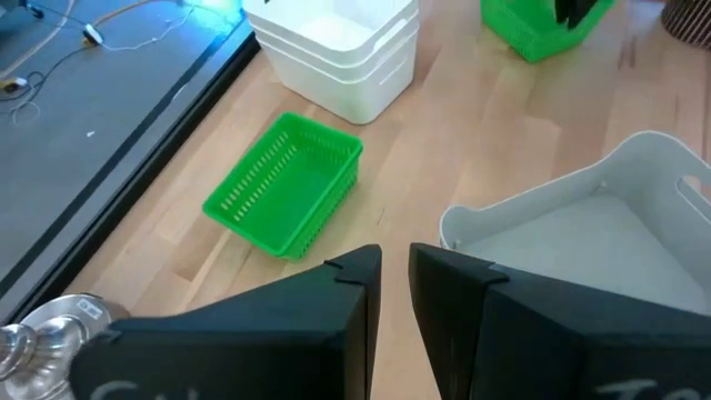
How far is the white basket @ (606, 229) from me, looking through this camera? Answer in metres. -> ~0.355 metres.
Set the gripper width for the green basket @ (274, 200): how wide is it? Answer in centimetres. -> ~12.0 centimetres.
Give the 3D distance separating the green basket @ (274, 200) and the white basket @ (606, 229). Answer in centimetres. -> ~36.0 centimetres.
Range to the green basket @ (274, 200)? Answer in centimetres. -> ~44.0 centimetres.
